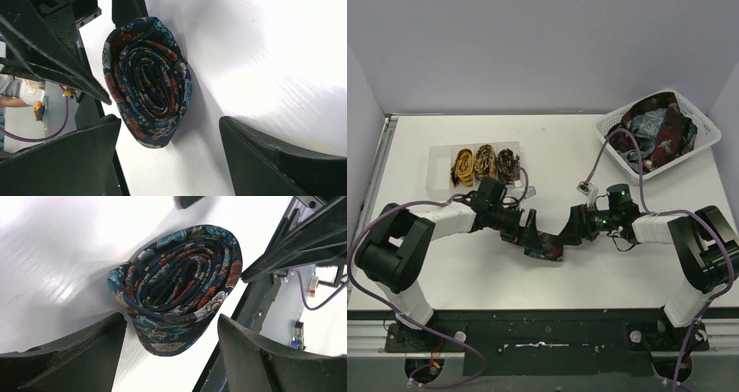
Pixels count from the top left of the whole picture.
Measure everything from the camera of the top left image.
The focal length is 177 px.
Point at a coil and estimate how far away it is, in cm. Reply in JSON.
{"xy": [149, 81], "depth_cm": 18.3}
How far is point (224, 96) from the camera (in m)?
0.16
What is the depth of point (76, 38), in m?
0.19
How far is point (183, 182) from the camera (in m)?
0.19
